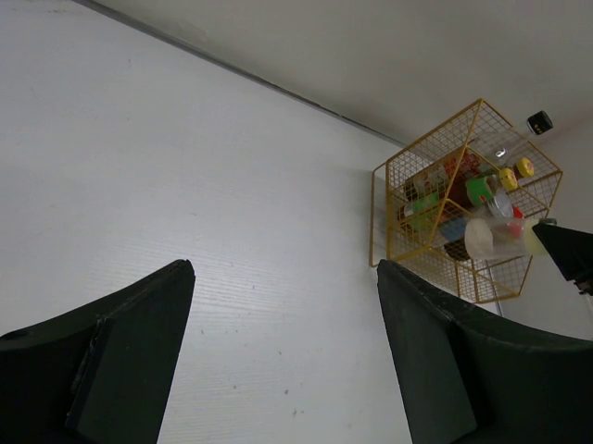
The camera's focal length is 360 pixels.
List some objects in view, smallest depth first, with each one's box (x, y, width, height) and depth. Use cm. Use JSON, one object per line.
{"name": "bottle with yellow cap", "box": [464, 168, 54, 39], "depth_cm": 54.8}
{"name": "clear bottle with black cap", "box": [469, 111, 84, 57], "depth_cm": 56.1}
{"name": "bottle with yellow cap", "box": [512, 157, 23, 22], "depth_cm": 58.6}
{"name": "yellow wire rack", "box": [372, 99, 190, 204], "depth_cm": 66.6}

